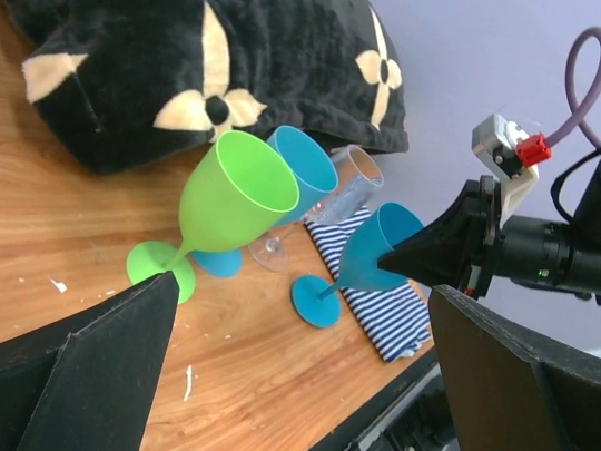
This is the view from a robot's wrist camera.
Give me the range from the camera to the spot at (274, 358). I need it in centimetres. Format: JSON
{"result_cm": 47.6}

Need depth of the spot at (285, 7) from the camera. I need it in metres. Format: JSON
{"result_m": 0.490}

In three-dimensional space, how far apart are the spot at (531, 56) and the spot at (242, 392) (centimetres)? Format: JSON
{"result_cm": 74.1}

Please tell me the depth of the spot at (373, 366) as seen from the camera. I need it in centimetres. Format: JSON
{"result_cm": 58.6}

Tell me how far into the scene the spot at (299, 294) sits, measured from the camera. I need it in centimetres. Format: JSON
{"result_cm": 56.1}

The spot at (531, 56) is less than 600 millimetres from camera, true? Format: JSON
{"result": false}

